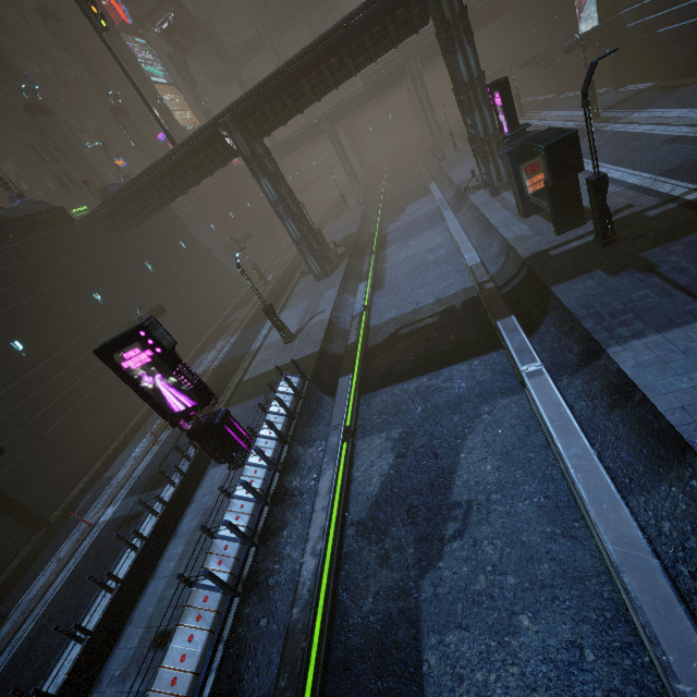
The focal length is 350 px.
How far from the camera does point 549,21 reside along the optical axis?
36.4 metres

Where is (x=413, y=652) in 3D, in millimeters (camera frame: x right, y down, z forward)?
(1285, 6036, 6910)

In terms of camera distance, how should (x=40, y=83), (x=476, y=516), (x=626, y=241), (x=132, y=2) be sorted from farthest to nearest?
(x=132, y=2) > (x=40, y=83) > (x=626, y=241) > (x=476, y=516)

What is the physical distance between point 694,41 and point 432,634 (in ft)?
112

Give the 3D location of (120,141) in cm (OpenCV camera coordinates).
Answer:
(-3042, -2766, 4647)

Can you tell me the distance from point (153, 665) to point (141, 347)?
7.95m

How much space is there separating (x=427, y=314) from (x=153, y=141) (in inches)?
2146

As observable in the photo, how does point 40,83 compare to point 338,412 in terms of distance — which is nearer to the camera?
point 338,412

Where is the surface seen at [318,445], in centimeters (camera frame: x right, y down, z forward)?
(-111, 361, 1291)

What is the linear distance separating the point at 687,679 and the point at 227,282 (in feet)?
129

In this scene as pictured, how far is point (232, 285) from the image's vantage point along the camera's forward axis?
126 ft

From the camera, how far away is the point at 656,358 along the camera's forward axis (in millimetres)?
8102

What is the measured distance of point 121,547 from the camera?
41.2ft

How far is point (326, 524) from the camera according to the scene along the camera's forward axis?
30.9ft

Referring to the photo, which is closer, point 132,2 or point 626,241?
point 626,241

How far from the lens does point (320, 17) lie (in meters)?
65.1

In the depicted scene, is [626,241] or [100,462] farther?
[100,462]

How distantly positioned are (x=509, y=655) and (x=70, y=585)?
46.9 feet

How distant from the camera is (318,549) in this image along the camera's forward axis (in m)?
8.94

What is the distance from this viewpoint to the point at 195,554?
10.4 meters

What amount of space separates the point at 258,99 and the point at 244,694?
84.6 ft

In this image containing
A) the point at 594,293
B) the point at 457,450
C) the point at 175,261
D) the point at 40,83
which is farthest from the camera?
the point at 40,83

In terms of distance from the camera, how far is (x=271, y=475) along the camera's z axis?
11.3m
